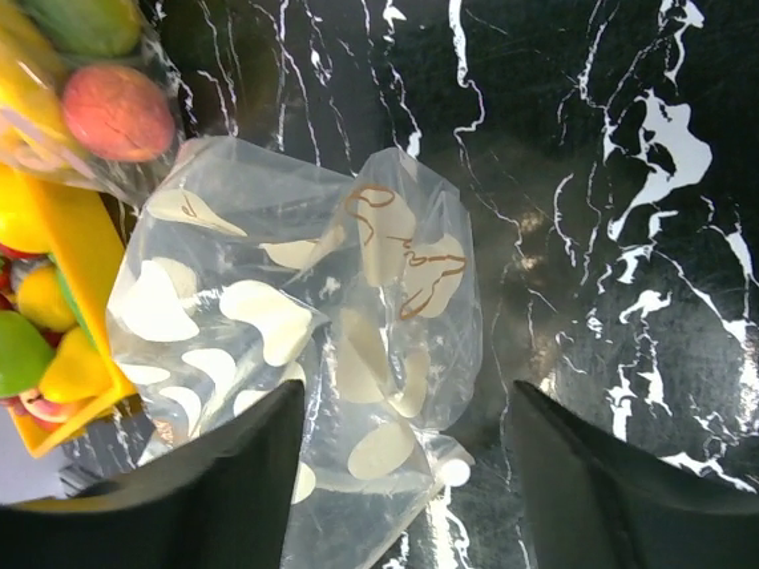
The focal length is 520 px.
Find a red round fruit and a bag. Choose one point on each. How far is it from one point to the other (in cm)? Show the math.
Red round fruit: at (118, 116), depth ≈ 34.3 cm
Bag: at (77, 87), depth ≈ 33.6 cm
Difference in the image plane ≈ 2.8 cm
Depth difference = 34.3 - 33.6 = 0.7 cm
Distance = √(difference in the image plane² + depth difference²) = √(2.8² + 0.7²) = 2.9 cm
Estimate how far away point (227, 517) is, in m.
0.088
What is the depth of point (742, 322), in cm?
20.3
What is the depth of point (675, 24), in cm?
18.8
